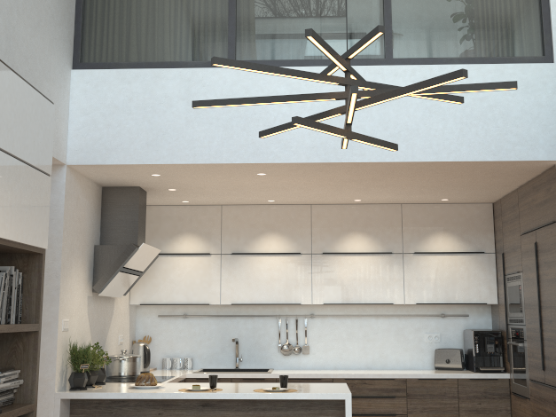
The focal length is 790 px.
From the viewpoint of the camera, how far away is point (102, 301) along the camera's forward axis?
257 inches

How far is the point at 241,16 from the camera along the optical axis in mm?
5690

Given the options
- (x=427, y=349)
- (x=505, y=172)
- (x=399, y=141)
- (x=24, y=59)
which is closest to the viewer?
(x=24, y=59)

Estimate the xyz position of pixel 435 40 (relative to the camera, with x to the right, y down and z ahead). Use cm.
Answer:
(114, -121, 560)

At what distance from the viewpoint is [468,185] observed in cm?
647

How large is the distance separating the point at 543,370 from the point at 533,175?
146 cm

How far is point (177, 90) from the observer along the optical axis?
5586 millimetres

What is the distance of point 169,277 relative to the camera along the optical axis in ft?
24.6

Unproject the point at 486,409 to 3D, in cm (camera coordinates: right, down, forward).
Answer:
(182, 175, 696)

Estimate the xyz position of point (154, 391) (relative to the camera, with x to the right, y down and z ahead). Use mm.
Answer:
(-833, 1234, 5396)

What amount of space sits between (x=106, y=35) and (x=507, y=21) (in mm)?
2916

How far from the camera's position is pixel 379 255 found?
7.45 meters

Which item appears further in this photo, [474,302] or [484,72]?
[474,302]

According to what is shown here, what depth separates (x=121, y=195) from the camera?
6.48 metres

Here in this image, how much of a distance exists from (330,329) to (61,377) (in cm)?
297

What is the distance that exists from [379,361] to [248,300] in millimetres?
1395

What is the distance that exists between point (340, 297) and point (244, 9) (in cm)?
298

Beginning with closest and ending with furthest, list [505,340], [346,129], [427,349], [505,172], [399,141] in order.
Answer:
[346,129] → [399,141] → [505,172] → [505,340] → [427,349]

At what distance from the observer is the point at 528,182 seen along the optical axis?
20.5 ft

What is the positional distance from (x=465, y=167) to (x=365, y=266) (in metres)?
2.04

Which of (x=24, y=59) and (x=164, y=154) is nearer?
(x=24, y=59)

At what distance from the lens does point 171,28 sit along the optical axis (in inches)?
224

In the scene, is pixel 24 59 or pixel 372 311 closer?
pixel 24 59
